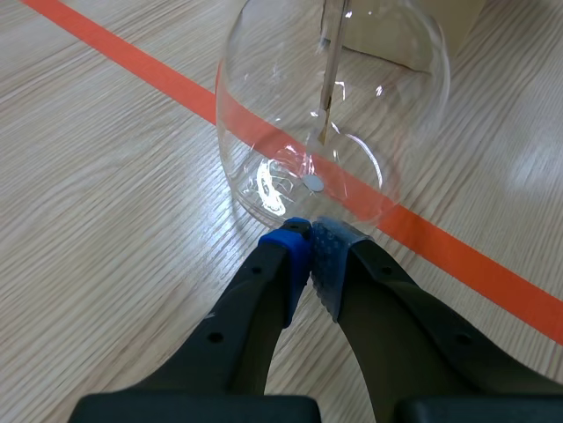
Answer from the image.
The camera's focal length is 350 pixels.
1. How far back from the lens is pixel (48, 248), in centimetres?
Approximately 16.5 cm
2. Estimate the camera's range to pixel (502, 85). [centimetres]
Approximately 23.2 cm
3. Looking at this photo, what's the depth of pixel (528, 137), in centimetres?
Approximately 20.8 cm
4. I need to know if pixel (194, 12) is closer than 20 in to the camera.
Yes
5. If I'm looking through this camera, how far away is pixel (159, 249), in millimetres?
Approximately 166 mm
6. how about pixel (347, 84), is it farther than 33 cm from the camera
No
